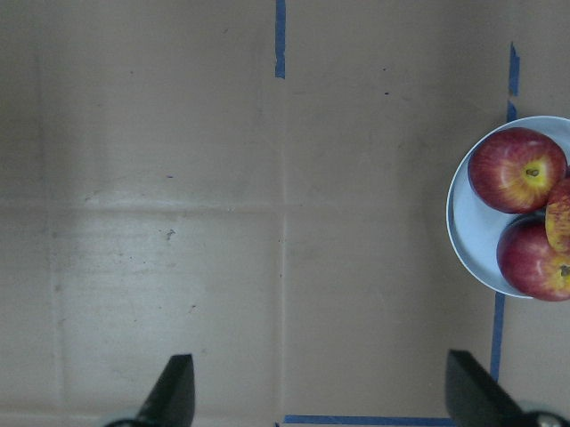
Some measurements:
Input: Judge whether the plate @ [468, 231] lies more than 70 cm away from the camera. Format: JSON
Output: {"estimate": false}
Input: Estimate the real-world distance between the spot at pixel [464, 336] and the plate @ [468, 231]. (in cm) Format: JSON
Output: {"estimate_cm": 12}
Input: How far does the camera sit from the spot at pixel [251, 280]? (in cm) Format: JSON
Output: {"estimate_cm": 44}
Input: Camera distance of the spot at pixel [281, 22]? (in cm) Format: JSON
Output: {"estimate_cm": 41}
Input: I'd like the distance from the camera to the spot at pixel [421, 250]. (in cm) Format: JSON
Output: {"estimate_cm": 43}
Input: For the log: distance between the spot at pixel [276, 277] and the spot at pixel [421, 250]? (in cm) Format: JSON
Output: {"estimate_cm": 16}
